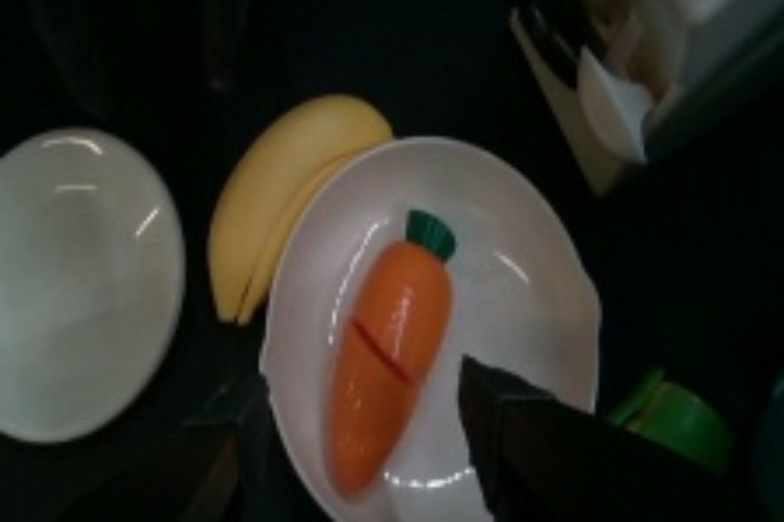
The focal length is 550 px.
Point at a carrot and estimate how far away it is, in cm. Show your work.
Location: (397, 345)
Endpoints: (338, 351), (423, 385)
Apparent size = sqrt((423 - 338)**2 + (385 - 351)**2) = 92 px
Real size ~ 3.2 cm
Depth = focal length * real size / apparent size = 550 * 3.2 / 92 = 19.1 cm
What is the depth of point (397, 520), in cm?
20.0
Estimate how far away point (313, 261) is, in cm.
21.5
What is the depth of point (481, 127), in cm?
24.3
